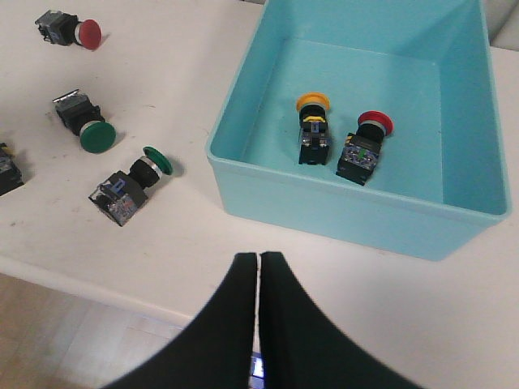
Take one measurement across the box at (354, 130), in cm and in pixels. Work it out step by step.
True size ≈ 24.2 cm
Edges: (213, 130), (499, 130)
Apparent size = 499 - 213 = 286 px
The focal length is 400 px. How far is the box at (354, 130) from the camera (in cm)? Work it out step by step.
Distance from the camera = focal length * true size / apparent size = 400 * 24.2 / 286 = 33.8 cm
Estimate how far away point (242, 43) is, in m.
0.550
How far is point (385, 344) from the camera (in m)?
0.337
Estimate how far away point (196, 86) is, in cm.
50.1
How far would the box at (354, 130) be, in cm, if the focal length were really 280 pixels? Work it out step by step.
Distance from the camera = focal length * true size / apparent size = 280 * 24.2 / 286 = 23.7 cm
